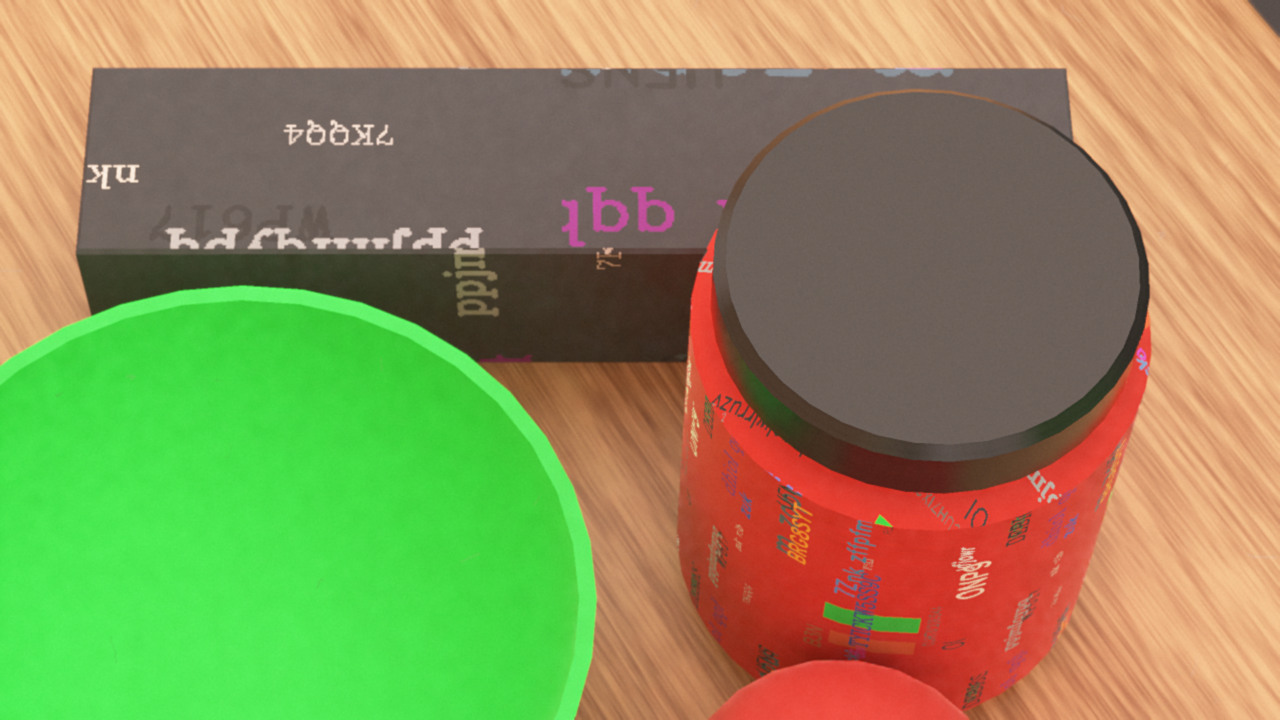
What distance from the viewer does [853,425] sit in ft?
1.634

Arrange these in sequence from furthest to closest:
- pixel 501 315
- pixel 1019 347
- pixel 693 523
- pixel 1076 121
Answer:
pixel 1076 121, pixel 501 315, pixel 693 523, pixel 1019 347

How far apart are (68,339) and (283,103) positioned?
6.9 cm

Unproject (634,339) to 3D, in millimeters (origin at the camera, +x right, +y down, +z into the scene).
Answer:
(-1, -4, 615)

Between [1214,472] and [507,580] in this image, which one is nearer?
[507,580]

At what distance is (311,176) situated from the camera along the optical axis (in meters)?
0.594

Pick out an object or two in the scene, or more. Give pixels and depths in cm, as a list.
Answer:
- jar (909, 391): 50.1 cm

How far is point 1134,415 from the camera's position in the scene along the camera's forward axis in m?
0.523

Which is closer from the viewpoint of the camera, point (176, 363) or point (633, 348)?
point (176, 363)

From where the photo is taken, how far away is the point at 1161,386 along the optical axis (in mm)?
624

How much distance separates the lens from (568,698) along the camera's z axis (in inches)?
20.89

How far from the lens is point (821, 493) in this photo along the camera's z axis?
0.513 metres

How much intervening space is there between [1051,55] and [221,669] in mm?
221

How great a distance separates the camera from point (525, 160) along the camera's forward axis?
597 millimetres

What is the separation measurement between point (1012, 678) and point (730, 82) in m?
0.127

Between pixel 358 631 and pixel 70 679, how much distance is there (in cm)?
5.4

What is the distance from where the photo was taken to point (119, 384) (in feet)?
1.897

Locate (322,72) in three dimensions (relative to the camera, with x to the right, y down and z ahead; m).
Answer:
(-0.062, -0.056, 0.606)
